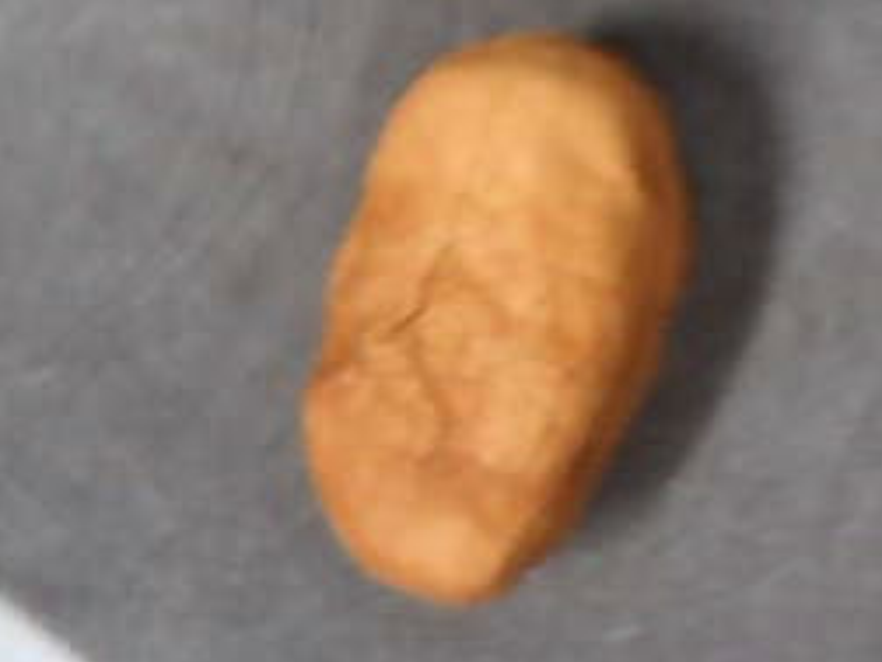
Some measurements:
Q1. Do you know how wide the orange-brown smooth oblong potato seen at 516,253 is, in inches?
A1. 2.1 inches.

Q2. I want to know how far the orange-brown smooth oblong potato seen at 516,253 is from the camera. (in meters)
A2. 0.241 meters.

